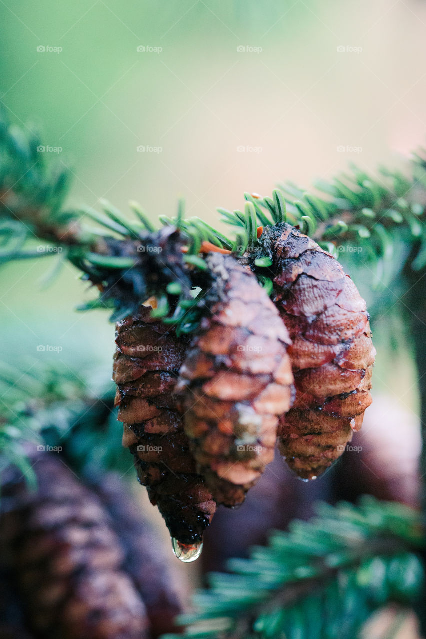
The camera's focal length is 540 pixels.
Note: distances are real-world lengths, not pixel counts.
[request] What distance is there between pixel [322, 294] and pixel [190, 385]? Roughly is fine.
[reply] about 0.03 m
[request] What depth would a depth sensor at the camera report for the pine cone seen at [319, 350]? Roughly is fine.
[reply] about 0.09 m
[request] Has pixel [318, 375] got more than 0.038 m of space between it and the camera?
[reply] yes
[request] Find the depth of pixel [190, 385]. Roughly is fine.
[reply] about 0.08 m
